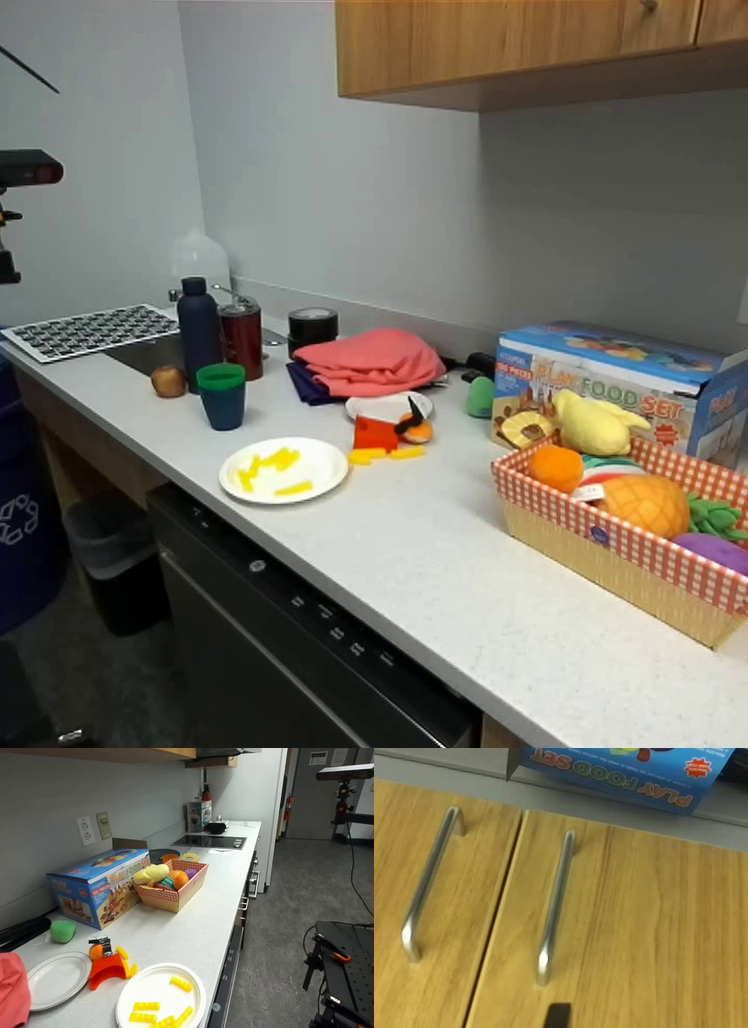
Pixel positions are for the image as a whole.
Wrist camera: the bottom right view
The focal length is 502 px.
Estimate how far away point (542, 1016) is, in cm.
29.5
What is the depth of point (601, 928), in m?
0.328
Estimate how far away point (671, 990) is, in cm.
31.4
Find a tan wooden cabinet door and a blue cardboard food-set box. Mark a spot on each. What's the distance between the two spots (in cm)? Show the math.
Tan wooden cabinet door: pixel (727, 936), depth ≈ 33.9 cm
Blue cardboard food-set box: pixel (632, 759), depth ≈ 70.9 cm
Difference across the image ≈ 27.1 cm
Depth difference = 70.9 - 33.9 = 37.0 cm
Straight-line distance = √(difference across the image² + depth difference²) = √(27.1² + 37.0²) = 45.9 cm
